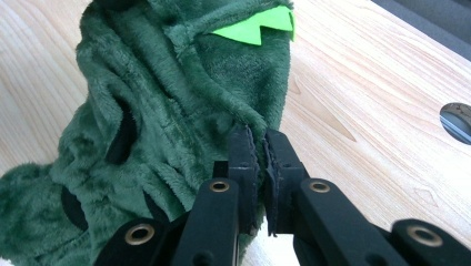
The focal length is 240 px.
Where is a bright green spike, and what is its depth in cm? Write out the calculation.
Location: (276, 19)
Opposite edges: (251, 16), (256, 45)
Apparent size = sqrt((256 - 251)^2 + (45 - 16)^2) = 29 px
Real size: about 1.3 cm
Distance = focal length * real size / apparent size = 240 * 1.3 / 29 = 10.8 cm
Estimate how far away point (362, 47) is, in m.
0.28
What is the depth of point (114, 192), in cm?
15.2
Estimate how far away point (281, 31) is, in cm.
10.2
